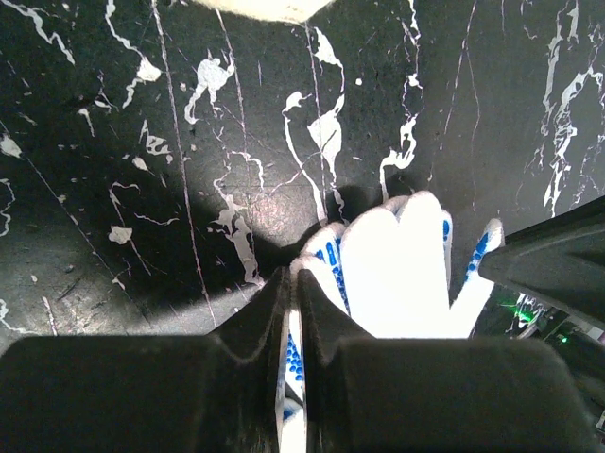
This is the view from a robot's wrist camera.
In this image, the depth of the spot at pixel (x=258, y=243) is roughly 5.6 inches.
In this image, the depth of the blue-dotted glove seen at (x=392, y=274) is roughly 6.5 inches.
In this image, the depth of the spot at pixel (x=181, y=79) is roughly 4.2 inches.
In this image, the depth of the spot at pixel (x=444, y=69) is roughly 6.2 inches.
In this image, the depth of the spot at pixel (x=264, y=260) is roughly 5.8 inches.
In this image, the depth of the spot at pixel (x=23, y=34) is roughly 3.4 inches.
